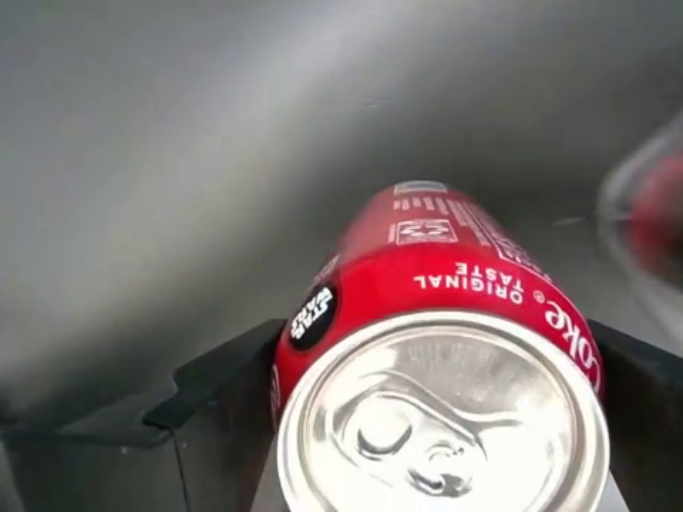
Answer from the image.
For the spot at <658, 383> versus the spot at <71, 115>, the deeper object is the spot at <71, 115>.
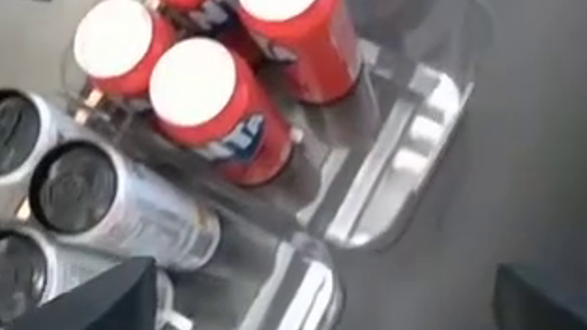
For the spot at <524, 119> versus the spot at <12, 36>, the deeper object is the spot at <12, 36>.
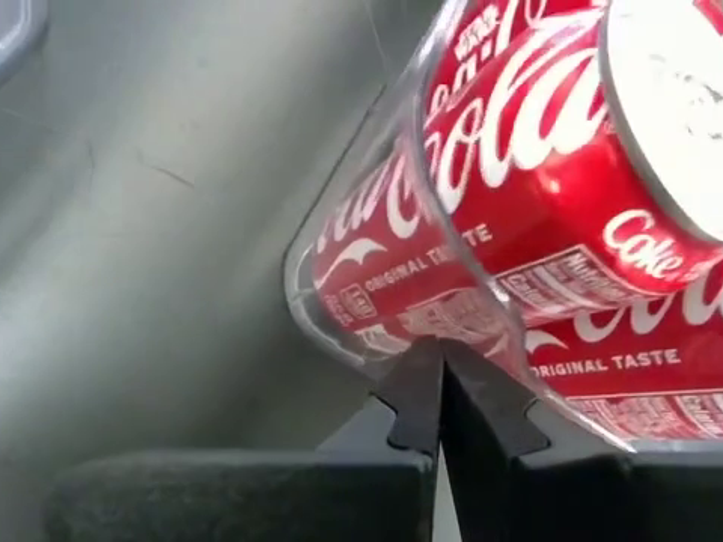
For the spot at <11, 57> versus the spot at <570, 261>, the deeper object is the spot at <11, 57>.
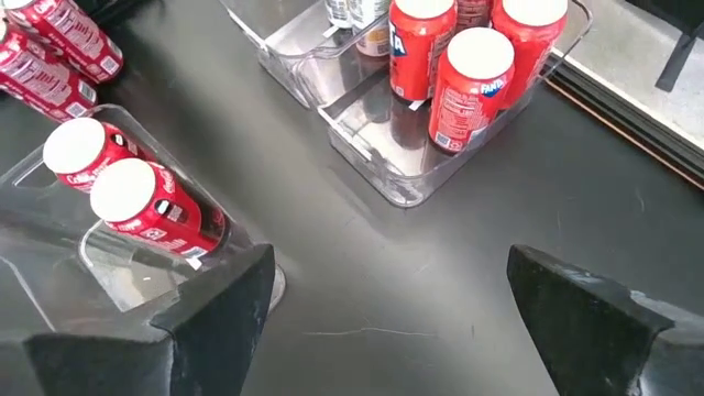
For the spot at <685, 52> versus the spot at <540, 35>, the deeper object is the spot at <685, 52>.
